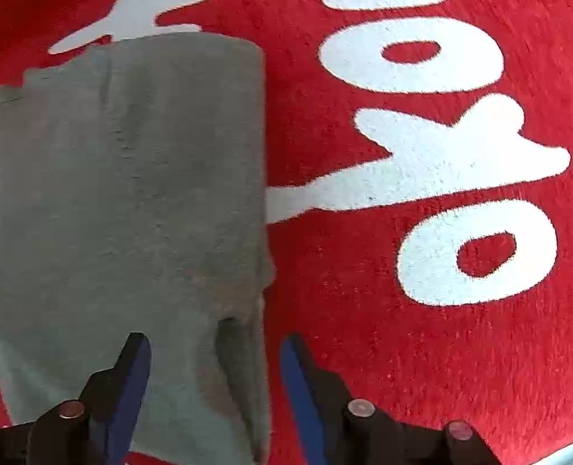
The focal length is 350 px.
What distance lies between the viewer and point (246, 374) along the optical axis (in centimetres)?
16.9

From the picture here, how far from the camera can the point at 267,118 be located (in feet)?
0.71

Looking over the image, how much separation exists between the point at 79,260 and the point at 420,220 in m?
0.20

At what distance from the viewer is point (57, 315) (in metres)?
0.17

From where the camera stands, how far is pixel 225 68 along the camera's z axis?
0.18 metres

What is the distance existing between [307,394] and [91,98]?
0.20 meters

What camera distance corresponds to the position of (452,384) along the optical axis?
0.631ft

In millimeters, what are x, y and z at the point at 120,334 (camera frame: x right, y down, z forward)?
(-85, 53, 161)

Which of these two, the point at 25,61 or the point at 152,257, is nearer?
the point at 152,257

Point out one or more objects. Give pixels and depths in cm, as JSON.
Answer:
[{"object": "red cloth", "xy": [452, 151], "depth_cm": 20.2}, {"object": "garment", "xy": [121, 219], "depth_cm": 16.9}]

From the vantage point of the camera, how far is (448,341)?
7.61 inches

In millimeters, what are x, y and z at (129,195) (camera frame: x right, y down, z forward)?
(-81, -21, 171)

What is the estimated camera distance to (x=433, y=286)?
19.6cm

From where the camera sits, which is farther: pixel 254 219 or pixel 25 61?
pixel 25 61

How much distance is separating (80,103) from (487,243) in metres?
0.27

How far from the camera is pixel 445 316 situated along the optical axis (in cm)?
19.4

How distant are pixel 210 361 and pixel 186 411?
34 mm
